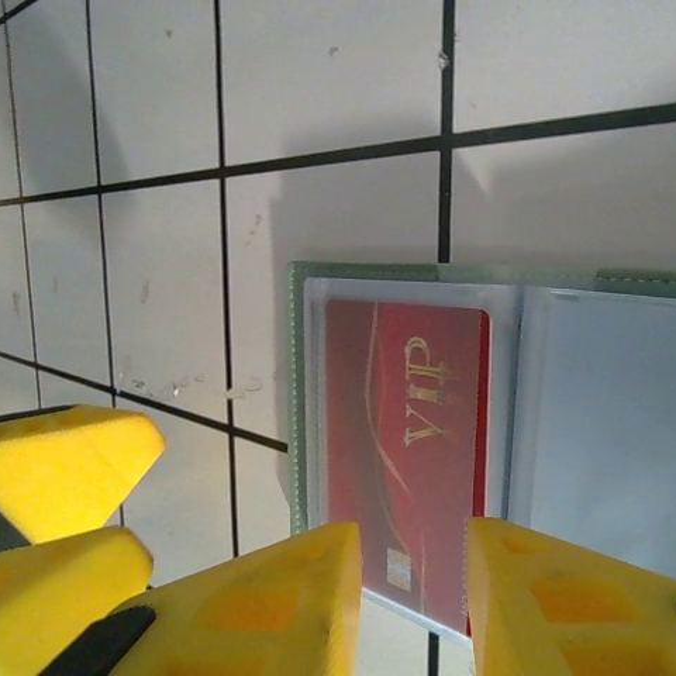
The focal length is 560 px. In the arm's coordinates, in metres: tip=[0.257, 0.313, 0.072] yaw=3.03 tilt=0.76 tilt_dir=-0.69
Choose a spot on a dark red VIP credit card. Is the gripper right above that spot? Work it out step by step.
Dark red VIP credit card: at (400, 424)
Spot straight below the gripper: (557, 465)
Gap right in the image ≈ -0.038 m
Gap up in the image ≈ 0.009 m
Image right, in the arm's axes = (cos(yaw), sin(yaw)) = (cos(3.03), sin(3.03)) = (-0.994, 0.111)
Image up, in the arm's axes = (-sin(yaw), cos(yaw)) = (-0.111, -0.994)
Move = gap right * image right + gap up * image up = -0.038 * (-0.994, 0.111) + 0.009 * (-0.111, -0.994) = (0.037, -0.013) m
Target = tip + move = (0.257, 0.313) + (0.037, -0.013) = (0.294, 0.300) m
Distance to move = sqrt(0.037^2 + (-0.013)^2) = 0.039 m
Lined up (within 0.02 m)? 0.039 >= 0.02, so no
